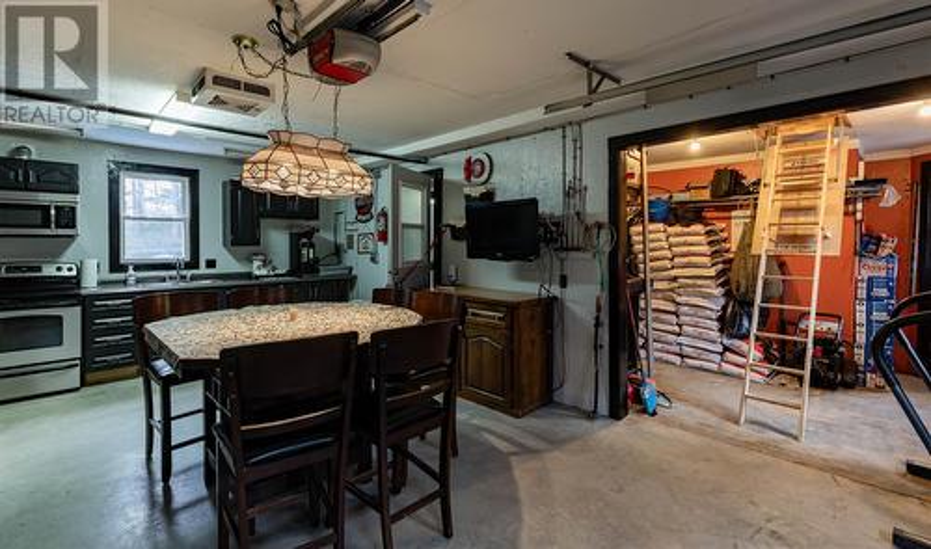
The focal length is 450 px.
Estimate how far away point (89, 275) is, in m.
4.574
